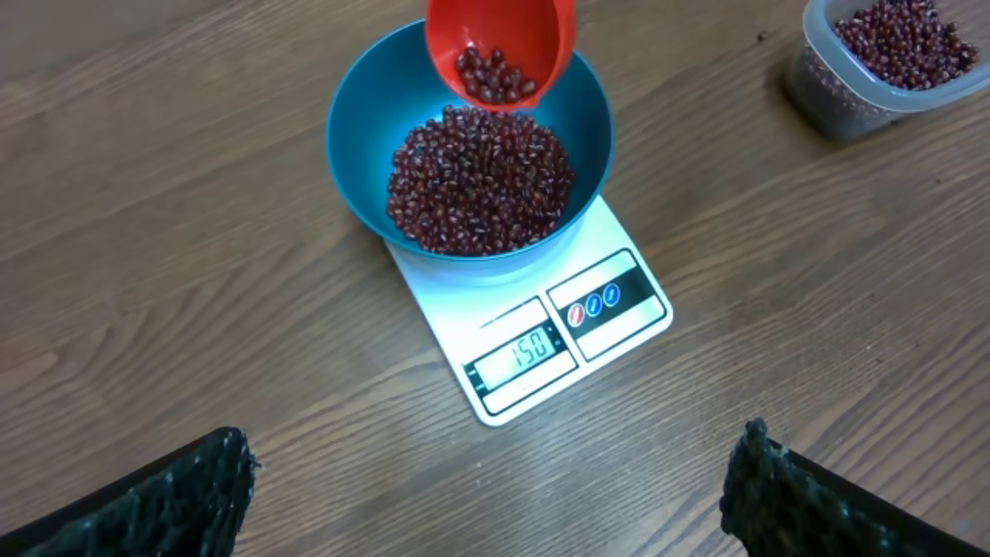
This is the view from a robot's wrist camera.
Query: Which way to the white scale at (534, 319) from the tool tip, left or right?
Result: Right.
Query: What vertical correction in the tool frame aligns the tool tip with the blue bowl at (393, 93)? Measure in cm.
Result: 3.6 cm up.
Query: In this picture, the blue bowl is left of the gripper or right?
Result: Left.
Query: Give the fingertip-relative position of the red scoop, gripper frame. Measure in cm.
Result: 1.4 cm right, 7.4 cm up and 17.5 cm forward.
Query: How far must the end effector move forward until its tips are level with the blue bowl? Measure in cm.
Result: 28.5 cm.
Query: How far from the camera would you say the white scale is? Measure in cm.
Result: 34.0 cm.
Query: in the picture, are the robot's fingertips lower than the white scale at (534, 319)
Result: Yes.
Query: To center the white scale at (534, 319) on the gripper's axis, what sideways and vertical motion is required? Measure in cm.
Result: 2.5 cm right and 10.2 cm down.
